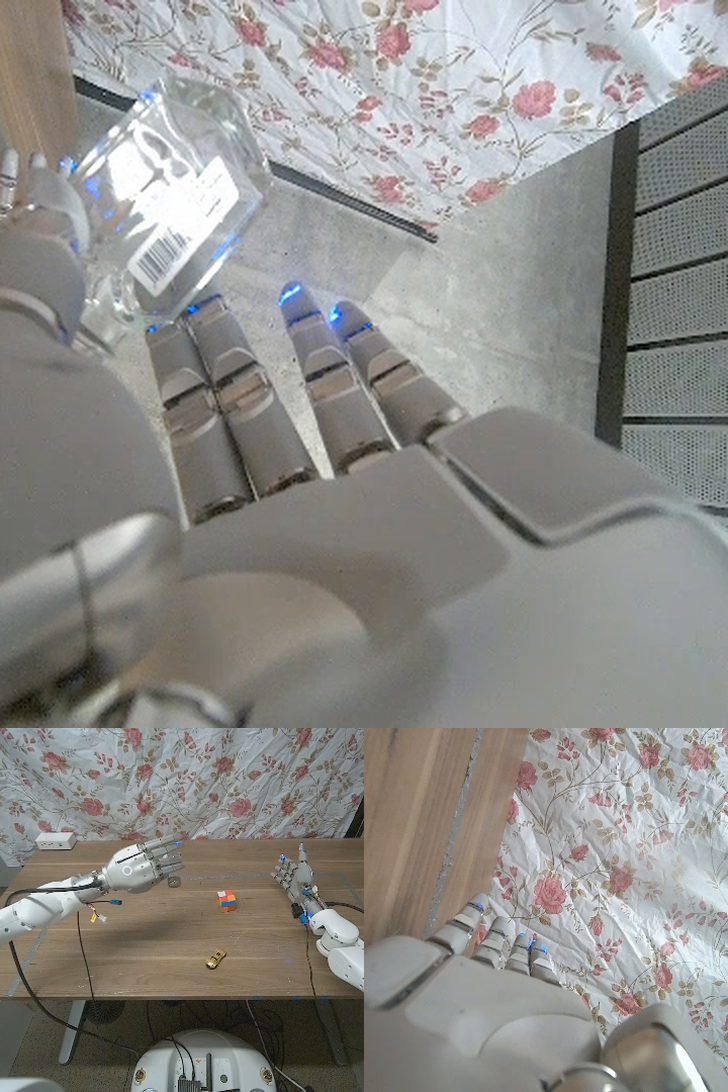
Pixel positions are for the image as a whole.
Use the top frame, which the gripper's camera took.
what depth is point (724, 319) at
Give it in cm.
134.7 centimeters
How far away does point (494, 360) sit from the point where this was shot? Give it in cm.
136.2 centimeters
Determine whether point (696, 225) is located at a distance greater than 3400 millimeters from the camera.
no
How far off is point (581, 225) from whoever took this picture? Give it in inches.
62.3 inches
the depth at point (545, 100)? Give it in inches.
29.1 inches
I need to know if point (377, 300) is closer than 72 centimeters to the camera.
no
